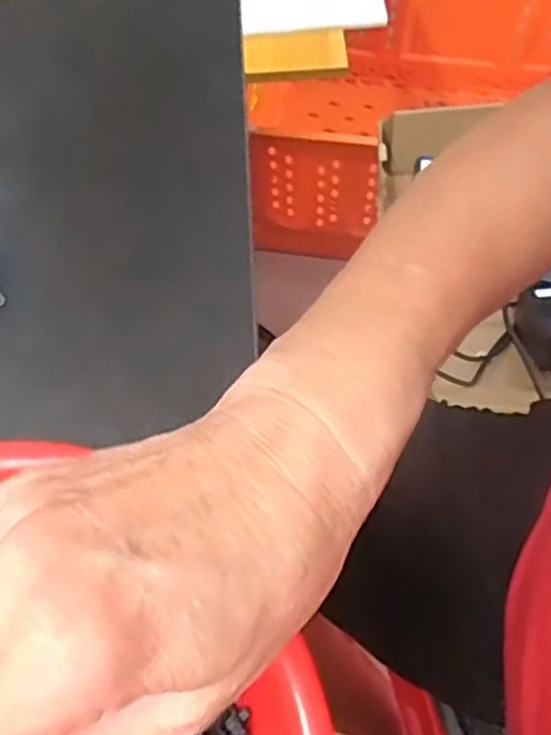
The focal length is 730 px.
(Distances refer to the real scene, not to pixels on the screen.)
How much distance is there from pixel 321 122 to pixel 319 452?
1.237 metres

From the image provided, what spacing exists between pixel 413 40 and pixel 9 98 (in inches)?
41.44

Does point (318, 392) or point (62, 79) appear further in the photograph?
point (62, 79)

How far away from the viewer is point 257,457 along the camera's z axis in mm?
189

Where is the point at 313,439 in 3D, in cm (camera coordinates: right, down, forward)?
(1.0, 1.8, 19.3)

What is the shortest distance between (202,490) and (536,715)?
263 millimetres

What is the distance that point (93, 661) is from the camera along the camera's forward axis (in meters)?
0.151

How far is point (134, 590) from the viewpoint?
159mm

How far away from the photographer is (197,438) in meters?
0.196

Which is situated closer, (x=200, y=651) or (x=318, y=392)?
(x=200, y=651)

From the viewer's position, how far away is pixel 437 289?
9.07 inches

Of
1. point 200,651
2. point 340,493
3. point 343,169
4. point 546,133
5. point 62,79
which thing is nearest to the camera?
point 200,651

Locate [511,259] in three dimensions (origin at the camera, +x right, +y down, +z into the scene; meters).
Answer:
(0.082, -0.038, 0.253)

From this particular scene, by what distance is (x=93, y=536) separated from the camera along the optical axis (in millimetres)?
164

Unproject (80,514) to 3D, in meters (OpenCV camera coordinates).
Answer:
(-0.045, 0.033, 0.169)

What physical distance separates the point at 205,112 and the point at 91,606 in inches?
11.74

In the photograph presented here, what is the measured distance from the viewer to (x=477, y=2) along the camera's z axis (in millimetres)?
1149

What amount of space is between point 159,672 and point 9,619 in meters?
0.033

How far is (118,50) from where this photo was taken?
1.304 ft

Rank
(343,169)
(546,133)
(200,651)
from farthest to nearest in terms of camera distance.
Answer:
(343,169) > (546,133) > (200,651)

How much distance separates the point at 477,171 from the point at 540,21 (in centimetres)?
109.4

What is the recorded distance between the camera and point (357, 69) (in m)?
1.338

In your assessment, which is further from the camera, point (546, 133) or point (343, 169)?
point (343, 169)
